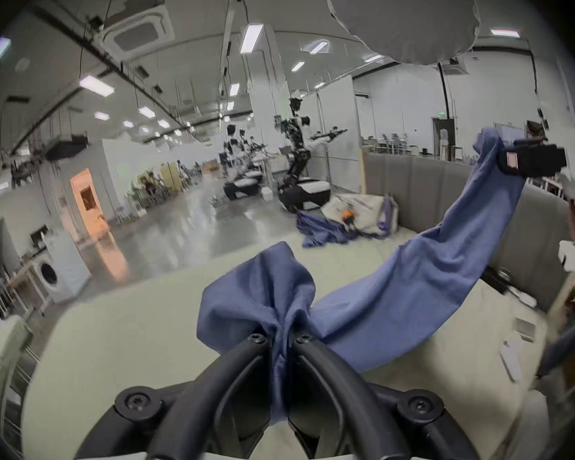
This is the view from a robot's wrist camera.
The camera is separated from the spot at (218, 196) by 14.2 feet.
From the lens, the spot at (192, 371) is about 1.2 feet away.
The spot at (312, 117) sits 10.7 feet from the camera.
Of the spot at (248, 236) and the spot at (247, 148), the lower depth value goes to the spot at (248, 236).
Looking at the spot at (280, 95) and the spot at (348, 217), what sits nearer the lens is the spot at (348, 217).
From the spot at (218, 196) to the spot at (248, 236) it is 8.4 feet.
As the crow flies, the spot at (280, 95) to the spot at (348, 217) is 19.0 feet.
The direct distance between the spot at (192, 371) and the spot at (247, 148) works out to 13.6 feet.
